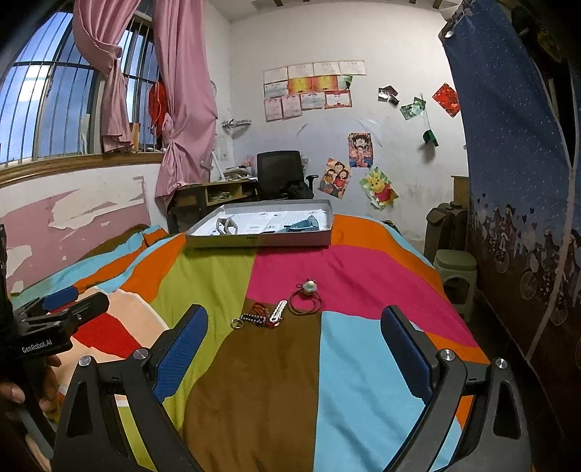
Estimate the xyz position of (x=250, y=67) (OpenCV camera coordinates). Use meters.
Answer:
(-0.503, -2.129, 2.002)

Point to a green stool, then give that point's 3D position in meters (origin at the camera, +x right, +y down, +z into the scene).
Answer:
(455, 269), at (0.766, 0.112, 0.843)

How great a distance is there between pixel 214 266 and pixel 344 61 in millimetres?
2514

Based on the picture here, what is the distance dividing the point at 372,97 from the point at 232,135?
161.8 cm

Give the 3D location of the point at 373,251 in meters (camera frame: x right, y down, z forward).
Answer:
(0.165, 0.012, 0.435)

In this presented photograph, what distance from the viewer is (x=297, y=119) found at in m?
2.103

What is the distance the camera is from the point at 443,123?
5.538ft

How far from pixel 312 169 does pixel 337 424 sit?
2292 mm

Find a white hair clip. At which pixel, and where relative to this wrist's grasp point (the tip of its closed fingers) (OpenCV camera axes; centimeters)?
[277, 311], offset (-2.7, 7.2, 22.7)

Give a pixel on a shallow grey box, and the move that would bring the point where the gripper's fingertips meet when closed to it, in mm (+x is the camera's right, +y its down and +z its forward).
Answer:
(259,239), offset (-70, -48, 333)

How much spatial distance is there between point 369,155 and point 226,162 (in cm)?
152.3

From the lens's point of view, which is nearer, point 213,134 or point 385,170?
point 213,134

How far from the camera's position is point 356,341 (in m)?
0.275

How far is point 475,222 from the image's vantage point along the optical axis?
83.1 centimetres

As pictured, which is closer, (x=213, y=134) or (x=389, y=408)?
(x=389, y=408)

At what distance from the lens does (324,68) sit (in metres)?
1.836

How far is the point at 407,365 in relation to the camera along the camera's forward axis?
74 millimetres

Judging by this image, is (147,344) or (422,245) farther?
(422,245)

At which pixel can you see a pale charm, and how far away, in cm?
[310,285], 37.6 cm

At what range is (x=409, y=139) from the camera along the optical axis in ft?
6.124

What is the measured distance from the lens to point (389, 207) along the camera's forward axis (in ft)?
7.008

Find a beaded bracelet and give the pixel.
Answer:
[254, 318]
